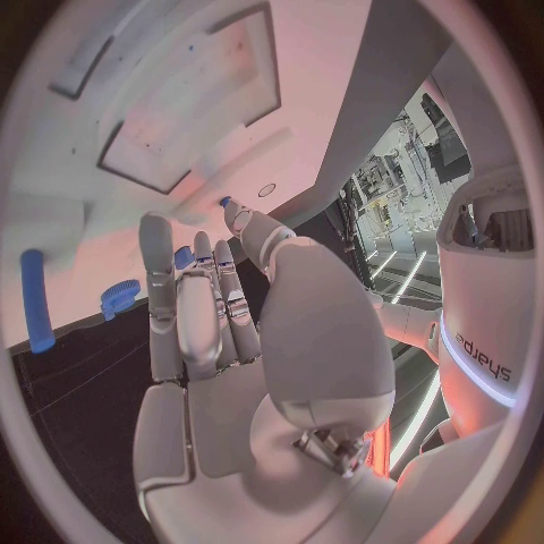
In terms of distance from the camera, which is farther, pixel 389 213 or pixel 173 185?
pixel 389 213

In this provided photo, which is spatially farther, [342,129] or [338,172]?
[338,172]

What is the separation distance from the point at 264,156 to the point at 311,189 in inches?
7.61

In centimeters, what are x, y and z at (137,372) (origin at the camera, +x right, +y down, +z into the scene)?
(-64.0, 40.1, 54.0)

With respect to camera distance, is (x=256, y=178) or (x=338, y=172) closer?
(x=256, y=178)

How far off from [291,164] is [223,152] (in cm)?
9.2

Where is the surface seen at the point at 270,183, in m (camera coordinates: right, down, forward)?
(0.004, -0.080, 0.162)

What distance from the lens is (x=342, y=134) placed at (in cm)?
13.5

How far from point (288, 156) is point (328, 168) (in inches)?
4.78

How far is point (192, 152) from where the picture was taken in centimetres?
5.6

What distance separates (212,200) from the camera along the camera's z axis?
12.8 centimetres

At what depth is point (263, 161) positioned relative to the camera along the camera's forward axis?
0.389ft

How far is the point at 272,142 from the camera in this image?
0.334ft

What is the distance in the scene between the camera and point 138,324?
61.9cm

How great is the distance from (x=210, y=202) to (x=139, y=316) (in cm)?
84.0

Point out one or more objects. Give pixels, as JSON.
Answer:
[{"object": "blue peg", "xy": [35, 299]}]

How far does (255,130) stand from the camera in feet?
0.268

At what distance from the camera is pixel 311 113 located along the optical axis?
90mm
